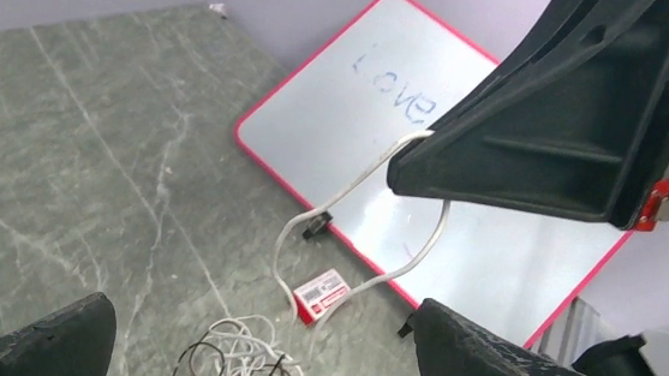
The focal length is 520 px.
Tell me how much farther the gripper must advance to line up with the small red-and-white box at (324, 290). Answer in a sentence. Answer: Measured along the approach axis, the fingertips are short of the small red-and-white box at (324, 290) by 22.5cm.
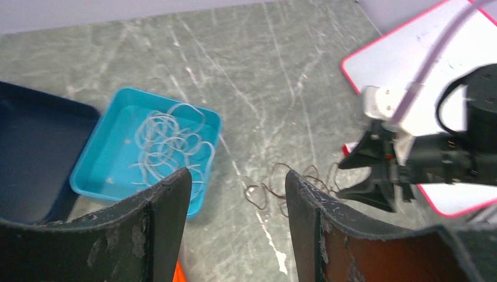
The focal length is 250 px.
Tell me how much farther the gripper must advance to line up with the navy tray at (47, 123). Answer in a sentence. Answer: Measured along the approach axis, the fingertips are short of the navy tray at (47, 123) by 20.6cm.
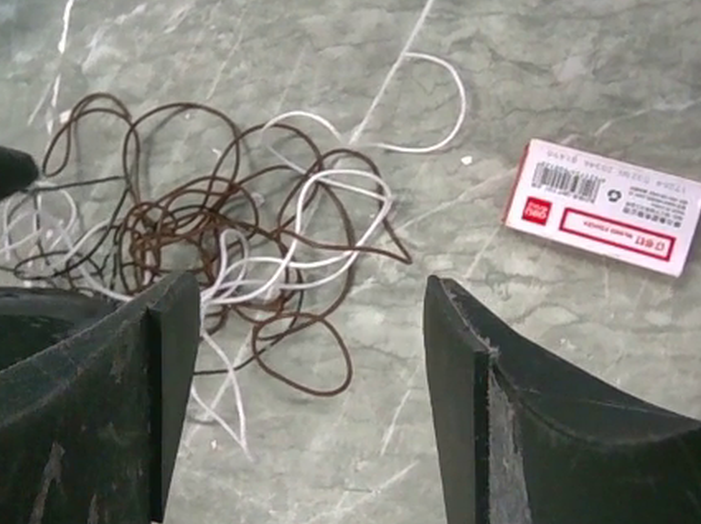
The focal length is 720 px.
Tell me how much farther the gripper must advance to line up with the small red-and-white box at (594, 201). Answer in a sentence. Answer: Measured along the approach axis, the fingertips are short of the small red-and-white box at (594, 201) by 10.1cm.
